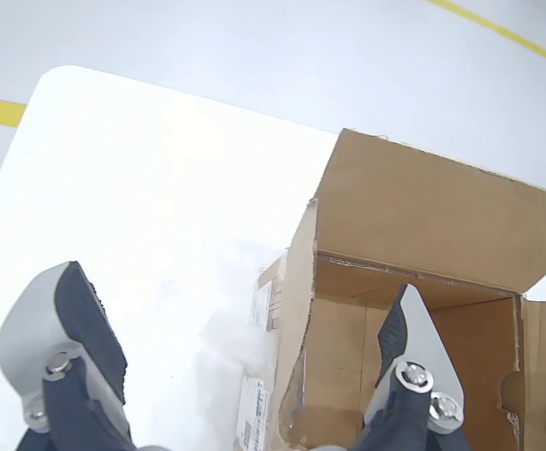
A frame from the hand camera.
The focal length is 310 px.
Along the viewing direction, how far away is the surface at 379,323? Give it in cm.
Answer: About 48.8 centimetres.
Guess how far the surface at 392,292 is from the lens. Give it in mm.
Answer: About 431 millimetres.
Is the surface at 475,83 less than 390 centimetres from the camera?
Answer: Yes.
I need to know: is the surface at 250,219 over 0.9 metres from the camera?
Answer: No.
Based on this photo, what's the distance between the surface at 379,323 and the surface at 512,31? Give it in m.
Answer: About 2.695 metres.
